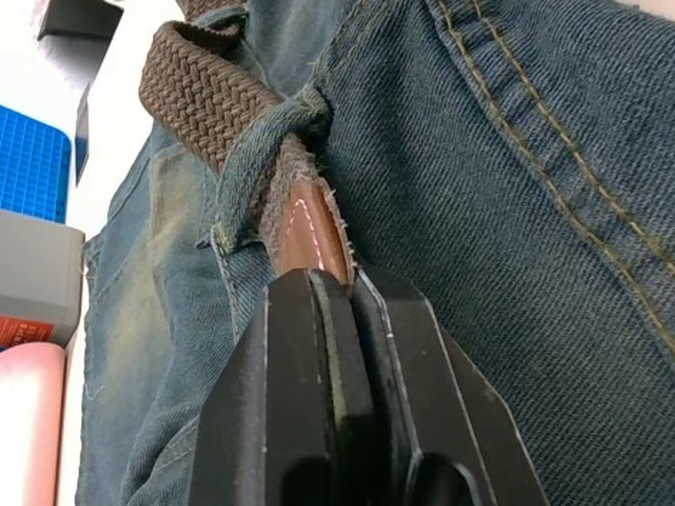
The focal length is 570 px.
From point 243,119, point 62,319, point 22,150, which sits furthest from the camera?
point 22,150

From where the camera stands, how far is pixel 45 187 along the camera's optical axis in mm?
626

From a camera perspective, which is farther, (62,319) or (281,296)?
(62,319)

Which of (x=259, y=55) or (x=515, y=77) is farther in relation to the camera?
(x=259, y=55)

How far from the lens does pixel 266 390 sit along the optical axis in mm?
59

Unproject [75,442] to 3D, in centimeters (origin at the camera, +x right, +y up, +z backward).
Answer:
(-17.5, -12.6, -36.1)

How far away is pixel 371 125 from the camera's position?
120 mm

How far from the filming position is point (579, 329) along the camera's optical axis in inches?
3.58

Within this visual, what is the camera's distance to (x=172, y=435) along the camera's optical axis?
18.2 cm

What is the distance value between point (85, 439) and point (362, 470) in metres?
0.313

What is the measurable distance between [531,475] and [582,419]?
0.034 m

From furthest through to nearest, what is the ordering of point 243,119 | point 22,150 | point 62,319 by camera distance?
point 22,150 → point 62,319 → point 243,119

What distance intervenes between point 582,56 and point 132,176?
0.335 meters

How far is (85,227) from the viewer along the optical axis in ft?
1.710

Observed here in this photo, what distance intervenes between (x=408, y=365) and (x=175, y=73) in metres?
0.128

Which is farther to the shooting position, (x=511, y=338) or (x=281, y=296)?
(x=511, y=338)

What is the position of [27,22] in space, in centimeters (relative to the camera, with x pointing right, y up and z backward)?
(-46.6, 34.8, -83.2)

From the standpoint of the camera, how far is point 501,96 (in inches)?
4.24

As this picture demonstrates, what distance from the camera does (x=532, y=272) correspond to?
9.9cm

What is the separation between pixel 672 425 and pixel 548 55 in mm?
65

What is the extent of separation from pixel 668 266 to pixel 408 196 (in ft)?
0.156

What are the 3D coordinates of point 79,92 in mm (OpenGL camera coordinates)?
(-378, 235, -812)

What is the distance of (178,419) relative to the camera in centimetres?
18.4
